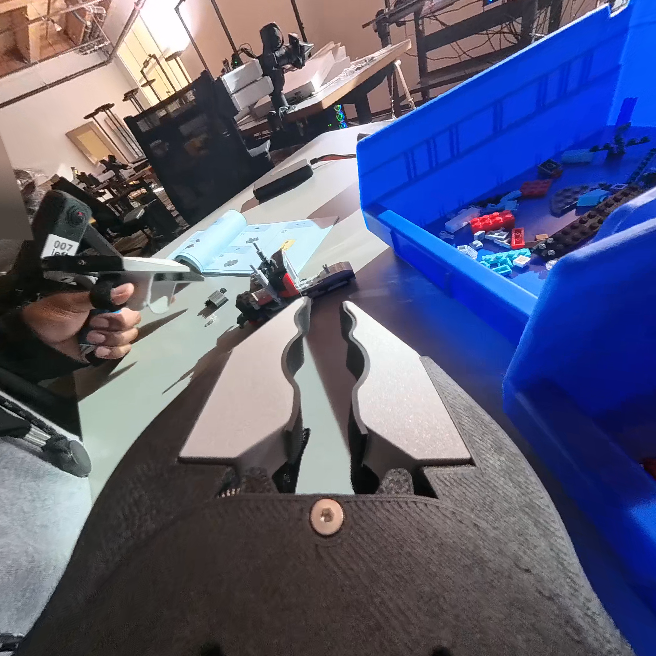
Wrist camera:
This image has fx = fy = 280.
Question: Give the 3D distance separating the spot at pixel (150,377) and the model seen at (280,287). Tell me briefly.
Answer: The distance is about 7 inches.

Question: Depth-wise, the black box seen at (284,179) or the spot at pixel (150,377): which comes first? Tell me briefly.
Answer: That's the spot at pixel (150,377).

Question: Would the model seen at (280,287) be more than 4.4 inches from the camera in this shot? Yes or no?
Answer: yes

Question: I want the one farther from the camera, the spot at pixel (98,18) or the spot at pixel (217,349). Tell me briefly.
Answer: I think the spot at pixel (98,18).

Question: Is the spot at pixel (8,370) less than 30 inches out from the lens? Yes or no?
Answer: yes

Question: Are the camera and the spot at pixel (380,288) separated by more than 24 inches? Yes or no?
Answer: no

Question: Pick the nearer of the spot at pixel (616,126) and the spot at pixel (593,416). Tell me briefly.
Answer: Pretty sure it's the spot at pixel (593,416).

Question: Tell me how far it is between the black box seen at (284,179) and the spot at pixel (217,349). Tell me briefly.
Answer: Straight line: 16 inches.

